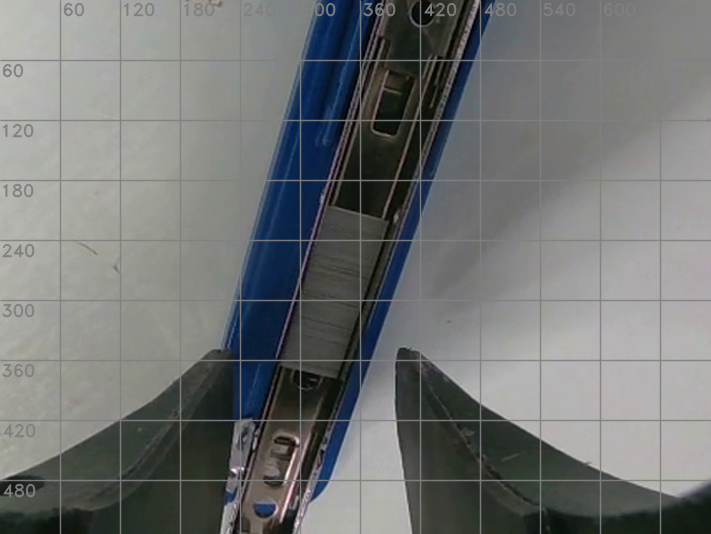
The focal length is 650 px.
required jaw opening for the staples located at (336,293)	1.2 centimetres
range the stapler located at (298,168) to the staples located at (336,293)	2.6 centimetres
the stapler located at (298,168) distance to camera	12.3 centimetres
